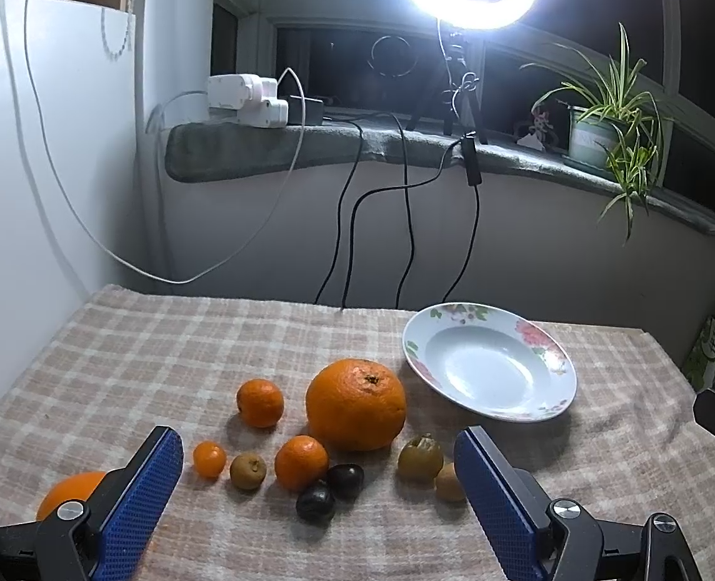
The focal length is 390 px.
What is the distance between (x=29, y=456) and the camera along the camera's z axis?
0.651 ft

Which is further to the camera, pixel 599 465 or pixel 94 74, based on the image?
pixel 94 74

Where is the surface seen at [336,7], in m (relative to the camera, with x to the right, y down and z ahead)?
(-0.039, -0.914, 0.990)

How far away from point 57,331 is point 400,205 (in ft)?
1.60

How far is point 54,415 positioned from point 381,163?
490 millimetres

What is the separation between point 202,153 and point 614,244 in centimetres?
68.6

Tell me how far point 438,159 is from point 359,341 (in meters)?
0.28

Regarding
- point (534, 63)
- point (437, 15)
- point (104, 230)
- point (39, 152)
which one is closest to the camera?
point (39, 152)

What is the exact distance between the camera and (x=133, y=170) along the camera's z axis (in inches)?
19.47

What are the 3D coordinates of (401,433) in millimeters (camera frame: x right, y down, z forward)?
(37, 113, 293)

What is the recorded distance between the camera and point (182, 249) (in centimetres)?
57.7

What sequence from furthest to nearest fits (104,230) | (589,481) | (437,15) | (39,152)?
(437,15), (104,230), (39,152), (589,481)

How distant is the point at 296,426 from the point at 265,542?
0.10 meters

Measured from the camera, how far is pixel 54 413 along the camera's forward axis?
0.808 feet

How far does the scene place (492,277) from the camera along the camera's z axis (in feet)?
1.97

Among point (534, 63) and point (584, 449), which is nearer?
point (584, 449)

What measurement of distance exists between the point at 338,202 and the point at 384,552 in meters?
0.45

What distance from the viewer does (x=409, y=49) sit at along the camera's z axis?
1.10m

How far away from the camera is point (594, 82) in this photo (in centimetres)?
105.2

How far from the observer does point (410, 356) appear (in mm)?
331

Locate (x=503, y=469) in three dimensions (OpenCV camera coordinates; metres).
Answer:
(0.038, 0.044, 0.085)

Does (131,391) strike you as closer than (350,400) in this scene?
No

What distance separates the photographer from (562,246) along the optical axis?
572 mm
